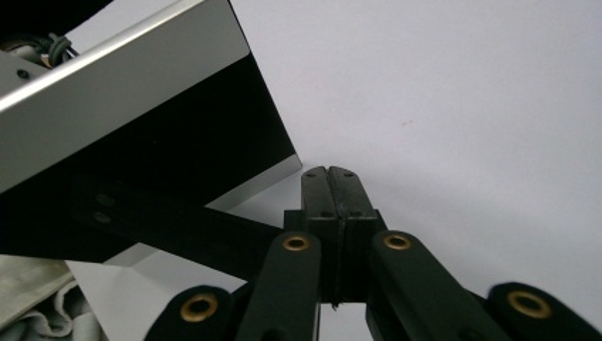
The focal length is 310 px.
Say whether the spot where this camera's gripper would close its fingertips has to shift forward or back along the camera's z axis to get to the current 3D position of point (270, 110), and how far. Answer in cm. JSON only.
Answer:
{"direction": "forward", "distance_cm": 5.0}

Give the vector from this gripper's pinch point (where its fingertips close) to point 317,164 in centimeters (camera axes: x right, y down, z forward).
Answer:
(0.4, -1.1, 13.1)

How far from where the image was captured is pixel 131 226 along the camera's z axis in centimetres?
13.2

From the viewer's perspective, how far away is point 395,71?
273mm

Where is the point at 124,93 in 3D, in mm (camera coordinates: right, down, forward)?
(-65, -29, 113)

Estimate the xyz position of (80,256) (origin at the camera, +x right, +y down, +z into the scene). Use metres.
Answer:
(-0.135, 0.053, 0.187)

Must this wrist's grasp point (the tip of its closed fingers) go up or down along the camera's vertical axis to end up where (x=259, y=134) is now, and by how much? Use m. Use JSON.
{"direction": "up", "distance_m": 0.027}

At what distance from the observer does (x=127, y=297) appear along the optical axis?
228mm

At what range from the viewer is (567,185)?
185mm

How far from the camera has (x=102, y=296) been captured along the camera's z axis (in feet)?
0.772

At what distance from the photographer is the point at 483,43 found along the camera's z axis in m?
0.262

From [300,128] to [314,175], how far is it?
156 mm

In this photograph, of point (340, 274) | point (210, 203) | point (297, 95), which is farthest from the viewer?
point (297, 95)

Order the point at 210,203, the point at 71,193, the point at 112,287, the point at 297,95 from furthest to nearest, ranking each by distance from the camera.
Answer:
the point at 297,95, the point at 112,287, the point at 210,203, the point at 71,193

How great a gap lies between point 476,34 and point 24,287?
455 mm

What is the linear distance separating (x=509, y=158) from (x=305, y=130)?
150mm

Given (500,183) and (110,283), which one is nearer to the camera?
(500,183)

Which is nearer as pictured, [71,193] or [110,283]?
[71,193]

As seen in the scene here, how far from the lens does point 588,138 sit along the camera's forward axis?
0.196 metres

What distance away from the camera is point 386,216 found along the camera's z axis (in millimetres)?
206

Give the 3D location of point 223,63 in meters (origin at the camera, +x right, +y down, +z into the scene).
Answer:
(-0.031, -0.043, 0.125)

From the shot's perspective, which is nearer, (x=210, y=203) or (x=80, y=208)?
(x=80, y=208)

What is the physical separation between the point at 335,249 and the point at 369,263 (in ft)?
0.033

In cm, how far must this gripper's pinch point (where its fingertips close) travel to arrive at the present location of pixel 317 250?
4.6

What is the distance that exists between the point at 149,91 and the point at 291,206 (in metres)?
0.136

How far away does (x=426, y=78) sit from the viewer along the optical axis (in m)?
0.258

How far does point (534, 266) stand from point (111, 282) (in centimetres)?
28.7
